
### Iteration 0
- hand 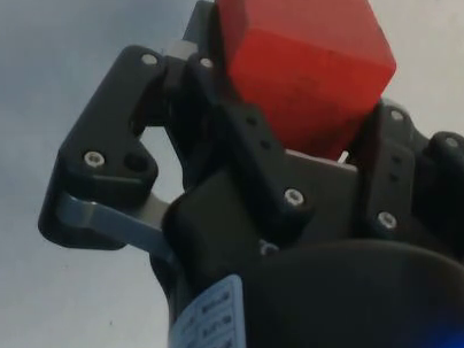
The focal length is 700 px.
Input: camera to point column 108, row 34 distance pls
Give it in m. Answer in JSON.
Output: {"answer_m": 0.355}
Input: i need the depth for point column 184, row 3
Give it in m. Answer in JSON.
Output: {"answer_m": 0.348}
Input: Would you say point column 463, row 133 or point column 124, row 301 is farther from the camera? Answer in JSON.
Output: {"answer": "point column 124, row 301"}
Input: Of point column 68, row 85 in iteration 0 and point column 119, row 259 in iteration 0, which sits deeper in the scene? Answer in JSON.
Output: {"answer": "point column 119, row 259 in iteration 0"}

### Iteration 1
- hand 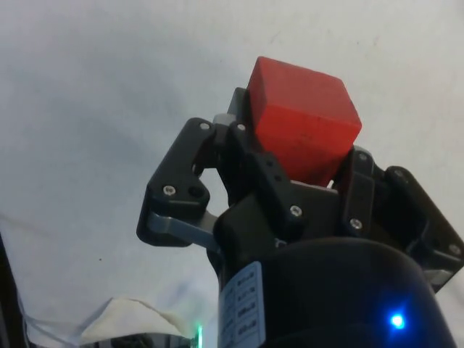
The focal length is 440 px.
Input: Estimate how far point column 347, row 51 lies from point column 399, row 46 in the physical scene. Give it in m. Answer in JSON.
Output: {"answer_m": 0.051}

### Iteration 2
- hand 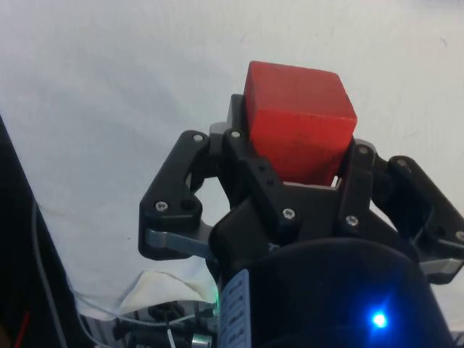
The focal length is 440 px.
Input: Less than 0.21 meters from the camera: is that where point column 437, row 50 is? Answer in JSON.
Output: {"answer": false}
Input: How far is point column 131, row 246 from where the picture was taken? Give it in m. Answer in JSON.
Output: {"answer_m": 0.739}
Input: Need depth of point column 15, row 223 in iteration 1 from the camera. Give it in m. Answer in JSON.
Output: {"answer_m": 0.568}
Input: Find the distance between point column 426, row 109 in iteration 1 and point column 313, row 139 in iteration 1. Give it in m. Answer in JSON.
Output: {"answer_m": 0.361}
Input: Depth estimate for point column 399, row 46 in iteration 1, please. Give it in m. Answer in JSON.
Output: {"answer_m": 0.439}
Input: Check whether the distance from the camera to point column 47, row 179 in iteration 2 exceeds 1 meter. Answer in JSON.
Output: {"answer": false}
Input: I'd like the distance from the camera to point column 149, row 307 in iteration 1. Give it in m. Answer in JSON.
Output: {"answer_m": 0.684}
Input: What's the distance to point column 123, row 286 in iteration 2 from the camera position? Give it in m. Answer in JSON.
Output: {"answer_m": 0.808}
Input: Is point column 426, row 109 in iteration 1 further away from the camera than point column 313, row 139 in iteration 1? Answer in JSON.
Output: {"answer": true}
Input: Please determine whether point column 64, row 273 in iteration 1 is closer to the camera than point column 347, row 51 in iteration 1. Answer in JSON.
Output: {"answer": false}
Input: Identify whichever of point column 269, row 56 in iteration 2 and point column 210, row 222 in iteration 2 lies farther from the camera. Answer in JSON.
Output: {"answer": "point column 210, row 222 in iteration 2"}
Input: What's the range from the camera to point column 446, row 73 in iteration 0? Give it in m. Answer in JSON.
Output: {"answer_m": 0.396}
